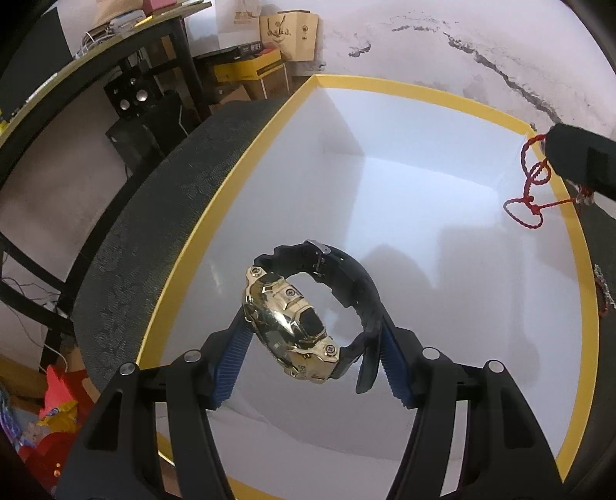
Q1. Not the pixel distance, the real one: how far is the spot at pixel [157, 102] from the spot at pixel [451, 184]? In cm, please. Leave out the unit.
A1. 98.3

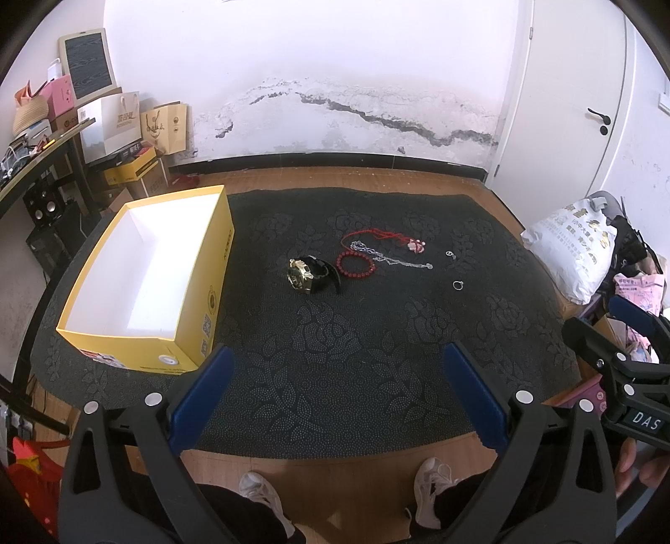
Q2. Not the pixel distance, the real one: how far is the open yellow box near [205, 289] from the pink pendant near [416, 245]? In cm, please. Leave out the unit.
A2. 38.6

